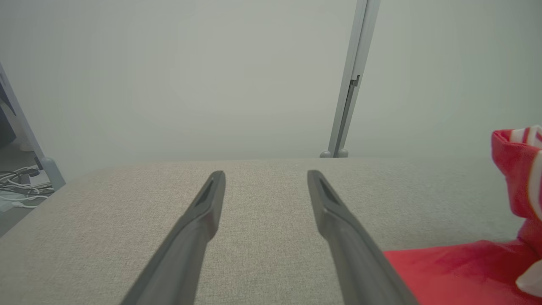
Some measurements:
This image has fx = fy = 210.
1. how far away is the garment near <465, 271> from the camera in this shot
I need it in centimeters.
Looks like 22cm.
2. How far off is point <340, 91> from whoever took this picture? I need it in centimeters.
67cm from the camera.
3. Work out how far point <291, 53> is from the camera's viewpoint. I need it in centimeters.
59cm from the camera.
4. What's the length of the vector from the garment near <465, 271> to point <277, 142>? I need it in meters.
Close to 0.57m.
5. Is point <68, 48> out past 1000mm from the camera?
No.
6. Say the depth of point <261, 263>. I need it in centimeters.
I'd estimate 22cm.
